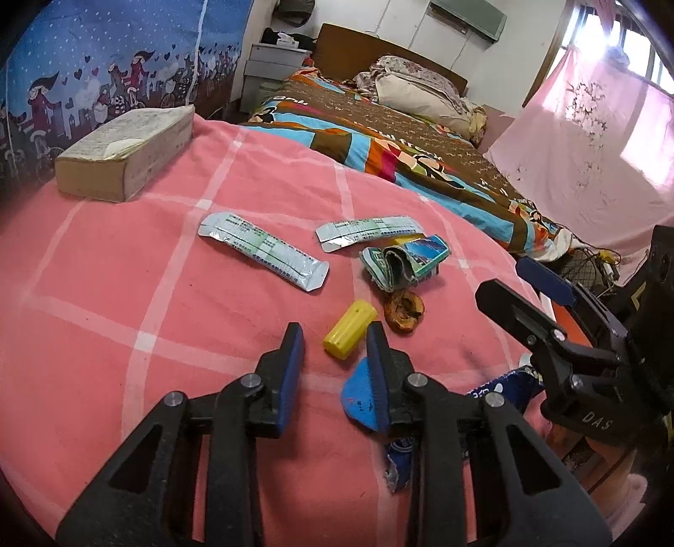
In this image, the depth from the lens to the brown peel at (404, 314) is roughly fourteen centimetres.
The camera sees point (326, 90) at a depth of one hundred thirty centimetres.
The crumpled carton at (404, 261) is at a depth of fourteen centimetres.
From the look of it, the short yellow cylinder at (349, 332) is twelve centimetres from the camera.
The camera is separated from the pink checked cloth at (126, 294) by ten centimetres.
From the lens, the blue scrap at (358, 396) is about ten centimetres away.
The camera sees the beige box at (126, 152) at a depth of twelve centimetres.
